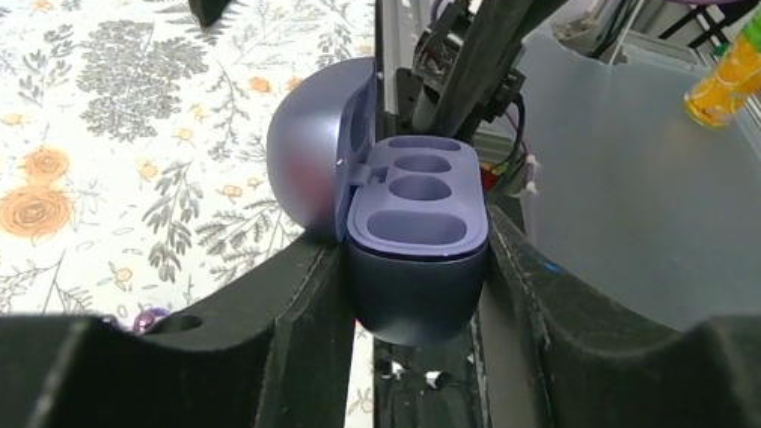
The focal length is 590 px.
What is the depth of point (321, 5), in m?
0.668
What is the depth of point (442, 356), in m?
0.418
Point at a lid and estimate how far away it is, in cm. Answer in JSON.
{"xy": [323, 125], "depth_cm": 10.7}
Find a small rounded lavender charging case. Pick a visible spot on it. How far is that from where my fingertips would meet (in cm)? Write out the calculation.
Where the fingertips would meet: at (418, 214), depth ≈ 14.9 cm
Small rounded lavender charging case: at (400, 198), depth ≈ 11.7 cm
Forward = object depth - fingertip depth = 11.7 - 14.9 = -3.2 cm
Right of the fingertips ≈ -0.3 cm
Down from the fingertips ≈ -0.7 cm
Total distance = √(forward² + right² + down²) = √((-3.2)² + (-0.3)² + (-0.7)²) = 3.3 cm
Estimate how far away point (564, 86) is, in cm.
72.3
